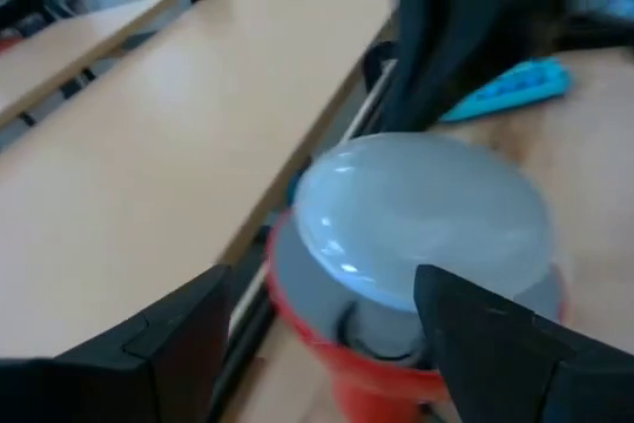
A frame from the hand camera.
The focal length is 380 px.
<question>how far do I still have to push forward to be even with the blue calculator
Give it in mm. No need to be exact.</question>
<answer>306</answer>
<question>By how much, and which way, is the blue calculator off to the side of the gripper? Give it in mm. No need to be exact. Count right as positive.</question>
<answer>236</answer>
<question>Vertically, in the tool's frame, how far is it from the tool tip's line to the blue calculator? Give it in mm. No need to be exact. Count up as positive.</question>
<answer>52</answer>
